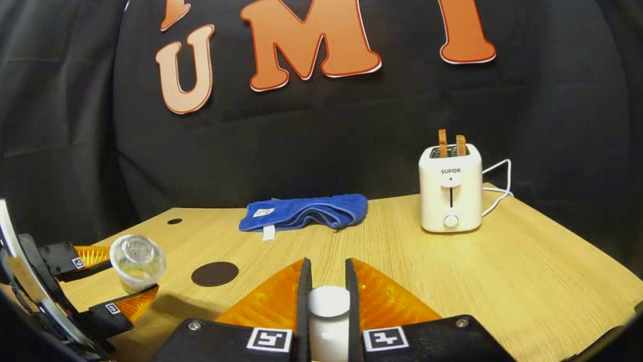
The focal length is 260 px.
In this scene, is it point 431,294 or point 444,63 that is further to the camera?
point 444,63

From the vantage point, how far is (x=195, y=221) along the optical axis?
29.69 inches

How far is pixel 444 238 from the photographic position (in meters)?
0.427

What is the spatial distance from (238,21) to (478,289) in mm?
918

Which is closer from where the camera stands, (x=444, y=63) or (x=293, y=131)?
(x=444, y=63)

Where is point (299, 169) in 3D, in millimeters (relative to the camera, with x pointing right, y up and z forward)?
(-62, 36, 715)

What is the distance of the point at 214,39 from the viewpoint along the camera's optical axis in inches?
25.15

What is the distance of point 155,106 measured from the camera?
0.766 meters

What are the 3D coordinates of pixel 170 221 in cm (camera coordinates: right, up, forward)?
(-52.7, -17.8, 77.3)

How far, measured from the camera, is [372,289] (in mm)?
116

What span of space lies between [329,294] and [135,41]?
1.277 meters

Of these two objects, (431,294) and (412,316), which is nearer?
(412,316)

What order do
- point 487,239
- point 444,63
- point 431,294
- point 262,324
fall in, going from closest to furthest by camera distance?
1. point 262,324
2. point 431,294
3. point 487,239
4. point 444,63

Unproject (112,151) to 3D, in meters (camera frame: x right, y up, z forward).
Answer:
(-0.925, 0.103, 0.831)

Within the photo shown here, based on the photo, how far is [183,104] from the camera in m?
0.733

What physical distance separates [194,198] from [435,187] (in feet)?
2.607

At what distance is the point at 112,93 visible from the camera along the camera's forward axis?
824 mm

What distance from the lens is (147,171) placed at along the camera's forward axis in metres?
0.864

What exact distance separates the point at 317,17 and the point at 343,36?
0.101 meters

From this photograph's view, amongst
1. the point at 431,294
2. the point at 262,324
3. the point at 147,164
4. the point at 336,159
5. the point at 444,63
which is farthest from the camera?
the point at 147,164

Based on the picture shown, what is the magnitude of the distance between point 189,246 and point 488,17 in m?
0.998

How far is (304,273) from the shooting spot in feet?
0.442

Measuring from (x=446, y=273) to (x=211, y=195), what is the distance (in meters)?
0.762
